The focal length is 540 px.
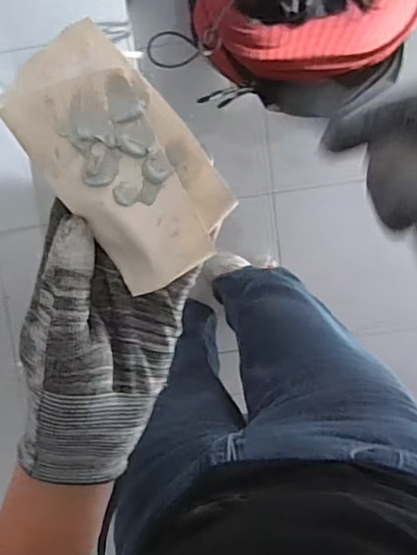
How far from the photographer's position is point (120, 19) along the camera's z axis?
88.7cm

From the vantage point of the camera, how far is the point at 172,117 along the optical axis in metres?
0.256

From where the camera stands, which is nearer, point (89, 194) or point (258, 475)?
point (89, 194)

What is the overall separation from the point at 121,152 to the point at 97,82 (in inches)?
1.33

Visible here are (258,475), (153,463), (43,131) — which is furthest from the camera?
(153,463)

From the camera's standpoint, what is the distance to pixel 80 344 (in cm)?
24.4

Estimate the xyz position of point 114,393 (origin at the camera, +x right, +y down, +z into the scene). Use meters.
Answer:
(-0.047, 0.056, 0.262)

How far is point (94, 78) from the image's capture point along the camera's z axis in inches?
9.60

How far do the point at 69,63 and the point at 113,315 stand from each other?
12.3cm

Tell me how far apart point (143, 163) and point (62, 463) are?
153 mm

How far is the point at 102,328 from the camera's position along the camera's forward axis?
260 mm

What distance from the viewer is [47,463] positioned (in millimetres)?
264

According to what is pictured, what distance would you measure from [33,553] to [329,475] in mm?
230

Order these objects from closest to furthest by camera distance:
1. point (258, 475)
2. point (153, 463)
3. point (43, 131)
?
point (43, 131), point (258, 475), point (153, 463)

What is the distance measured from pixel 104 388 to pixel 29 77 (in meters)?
0.150

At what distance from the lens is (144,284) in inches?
10.54

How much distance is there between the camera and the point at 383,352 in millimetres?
1507

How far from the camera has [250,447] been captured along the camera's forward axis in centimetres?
48.3

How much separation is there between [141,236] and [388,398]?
413 millimetres

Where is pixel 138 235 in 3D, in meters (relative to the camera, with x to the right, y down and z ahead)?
(-0.035, -0.021, 0.260)

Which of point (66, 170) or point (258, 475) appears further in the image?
point (258, 475)

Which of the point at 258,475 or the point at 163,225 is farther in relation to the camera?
the point at 258,475

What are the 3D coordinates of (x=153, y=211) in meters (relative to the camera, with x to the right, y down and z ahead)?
(-0.028, -0.032, 0.260)
